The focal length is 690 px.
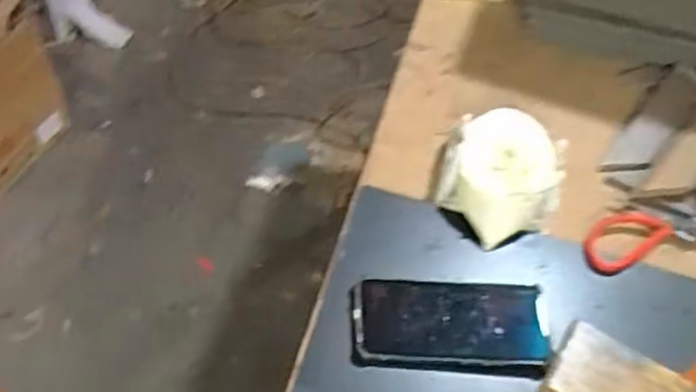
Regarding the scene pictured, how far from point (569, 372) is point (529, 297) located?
0.070m

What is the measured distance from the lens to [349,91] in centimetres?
182.8

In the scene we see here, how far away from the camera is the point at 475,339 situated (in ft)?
1.970

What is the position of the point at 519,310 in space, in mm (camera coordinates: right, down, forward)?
(147, 99, 618)

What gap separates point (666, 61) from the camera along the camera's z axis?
32.68 inches

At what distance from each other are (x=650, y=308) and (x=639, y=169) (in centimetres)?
15.5

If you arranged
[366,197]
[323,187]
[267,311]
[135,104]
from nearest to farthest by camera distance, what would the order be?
[366,197], [267,311], [323,187], [135,104]

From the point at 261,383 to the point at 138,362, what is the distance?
27.6 centimetres

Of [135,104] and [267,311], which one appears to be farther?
[135,104]

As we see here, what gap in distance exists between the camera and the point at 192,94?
6.152ft

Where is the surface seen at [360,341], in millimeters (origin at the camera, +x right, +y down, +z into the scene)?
(9, 122, 590)

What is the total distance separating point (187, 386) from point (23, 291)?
1.407 feet

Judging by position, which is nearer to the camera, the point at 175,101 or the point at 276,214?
the point at 276,214

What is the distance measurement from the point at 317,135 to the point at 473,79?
1013mm

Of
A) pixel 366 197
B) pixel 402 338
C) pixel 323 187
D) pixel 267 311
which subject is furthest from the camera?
pixel 323 187

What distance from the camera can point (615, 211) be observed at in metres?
0.714

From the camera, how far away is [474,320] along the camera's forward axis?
1.996 feet

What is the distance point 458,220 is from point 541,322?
0.412ft

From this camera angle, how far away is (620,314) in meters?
0.644

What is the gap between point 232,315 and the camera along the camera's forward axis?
1.497 m

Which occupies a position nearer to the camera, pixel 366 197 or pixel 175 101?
pixel 366 197

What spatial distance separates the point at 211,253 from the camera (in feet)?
5.139

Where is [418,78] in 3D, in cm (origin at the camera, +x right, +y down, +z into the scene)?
(7.8, -13.3, 79.3)
